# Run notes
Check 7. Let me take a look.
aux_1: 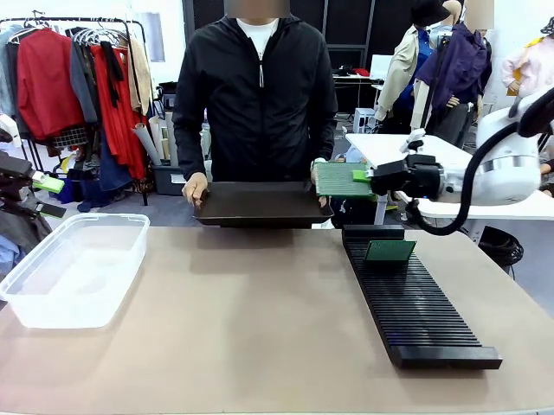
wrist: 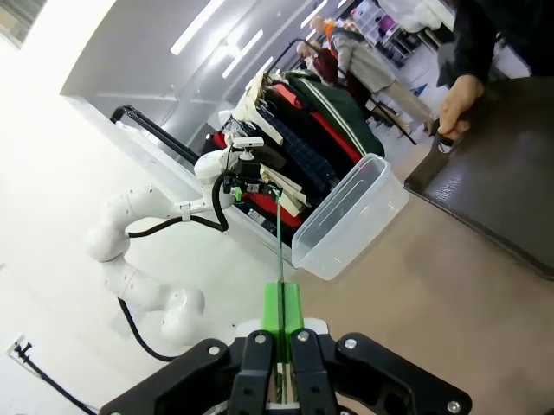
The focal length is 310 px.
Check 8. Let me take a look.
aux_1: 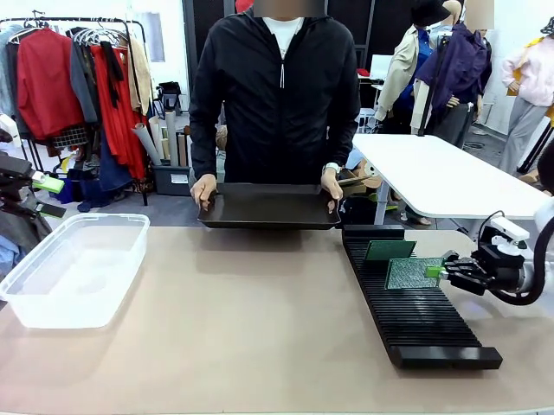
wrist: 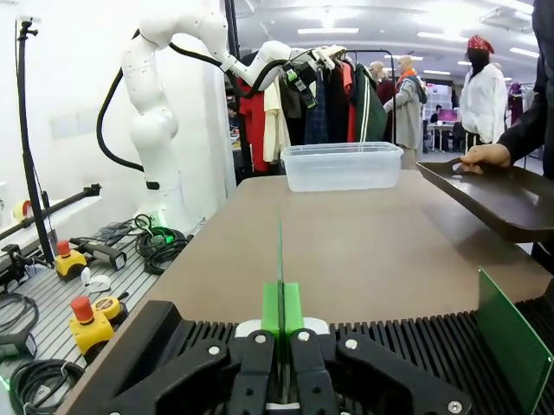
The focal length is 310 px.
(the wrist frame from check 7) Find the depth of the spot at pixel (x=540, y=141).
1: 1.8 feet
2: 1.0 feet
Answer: 2
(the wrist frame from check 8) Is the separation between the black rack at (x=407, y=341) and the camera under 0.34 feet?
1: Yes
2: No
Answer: 2
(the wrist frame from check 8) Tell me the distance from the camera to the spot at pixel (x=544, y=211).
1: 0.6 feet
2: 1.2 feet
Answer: 2
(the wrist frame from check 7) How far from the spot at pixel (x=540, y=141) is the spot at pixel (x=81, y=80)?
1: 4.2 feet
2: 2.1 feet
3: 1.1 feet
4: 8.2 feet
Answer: 4
